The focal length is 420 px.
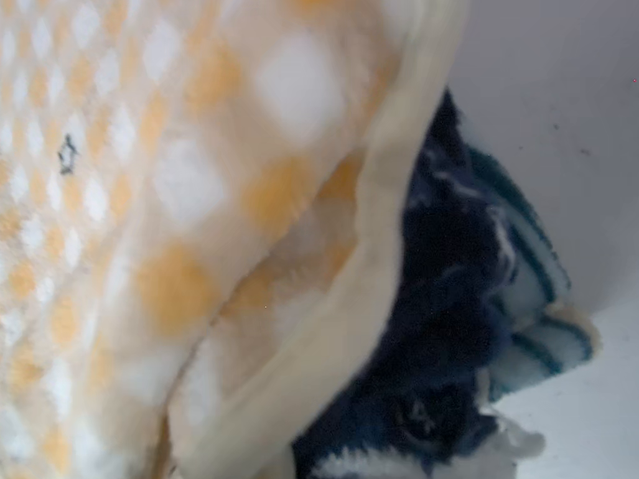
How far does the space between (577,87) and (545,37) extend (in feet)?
0.071

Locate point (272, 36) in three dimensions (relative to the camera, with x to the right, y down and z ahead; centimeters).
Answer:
(-0.9, -3.4, 7.8)

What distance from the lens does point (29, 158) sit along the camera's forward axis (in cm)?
15.4

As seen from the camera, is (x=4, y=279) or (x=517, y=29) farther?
(x=517, y=29)

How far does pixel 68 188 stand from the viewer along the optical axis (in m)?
0.136

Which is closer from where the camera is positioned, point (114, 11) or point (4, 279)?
point (114, 11)

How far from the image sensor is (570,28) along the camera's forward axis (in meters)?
0.174

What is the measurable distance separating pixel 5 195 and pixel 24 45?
5.9 cm

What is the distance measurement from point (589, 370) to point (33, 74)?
23.3 cm

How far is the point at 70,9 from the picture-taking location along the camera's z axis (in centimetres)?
13.9

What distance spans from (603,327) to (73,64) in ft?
0.669

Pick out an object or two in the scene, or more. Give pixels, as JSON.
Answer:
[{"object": "yellow checked blanket", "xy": [97, 188]}, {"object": "dark blue blanket", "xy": [438, 259]}]

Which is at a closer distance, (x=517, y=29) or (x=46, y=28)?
(x=46, y=28)

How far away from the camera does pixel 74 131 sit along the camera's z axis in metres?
0.135

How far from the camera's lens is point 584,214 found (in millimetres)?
169

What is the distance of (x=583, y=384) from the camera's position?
0.168m

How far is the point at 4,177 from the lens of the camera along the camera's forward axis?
0.164 m

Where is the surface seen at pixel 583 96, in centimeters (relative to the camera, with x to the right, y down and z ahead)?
(9.0, -4.6, 17.1)
